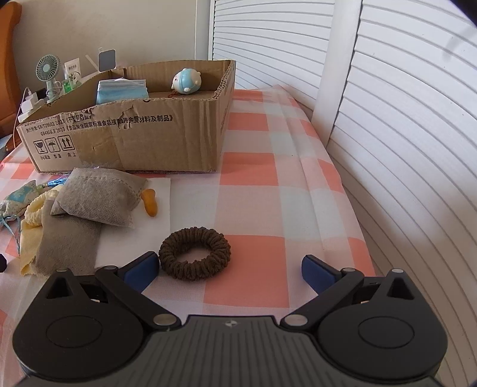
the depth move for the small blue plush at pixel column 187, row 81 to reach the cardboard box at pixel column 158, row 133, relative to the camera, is closer
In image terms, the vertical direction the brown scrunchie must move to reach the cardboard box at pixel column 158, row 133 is up.
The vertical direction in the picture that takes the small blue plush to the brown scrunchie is down.
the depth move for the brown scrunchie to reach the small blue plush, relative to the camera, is farther
